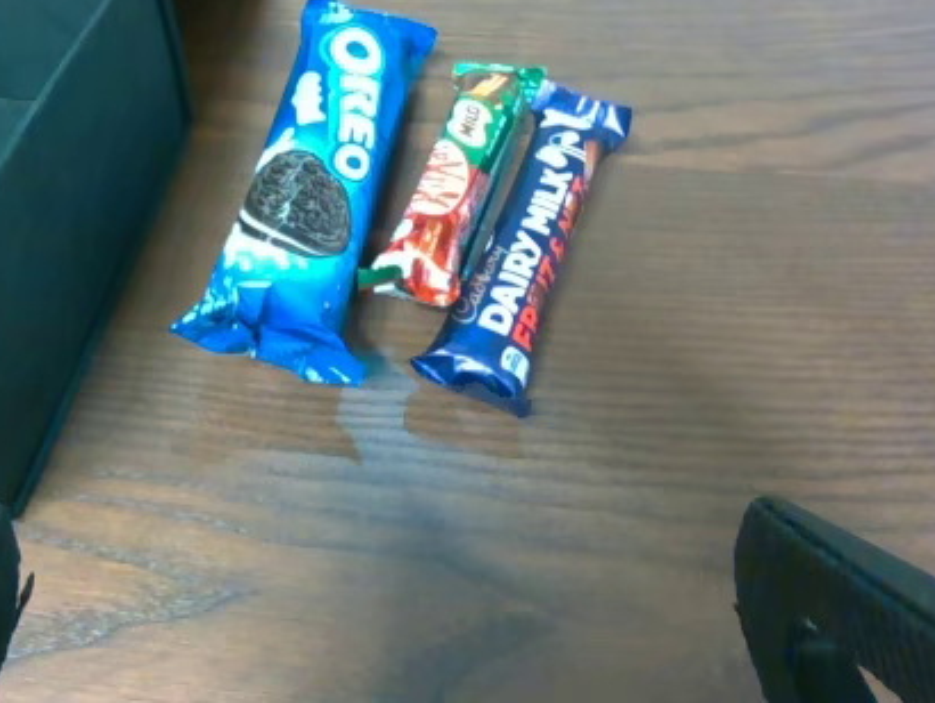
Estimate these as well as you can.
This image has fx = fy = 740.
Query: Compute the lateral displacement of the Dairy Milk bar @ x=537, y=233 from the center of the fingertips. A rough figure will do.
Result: 2 inches to the right.
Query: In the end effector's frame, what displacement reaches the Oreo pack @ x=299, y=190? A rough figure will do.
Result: 1 inch to the left / 0 inches up / 6 inches forward.
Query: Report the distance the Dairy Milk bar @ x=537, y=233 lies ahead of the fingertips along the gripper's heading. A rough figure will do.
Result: 6 inches.
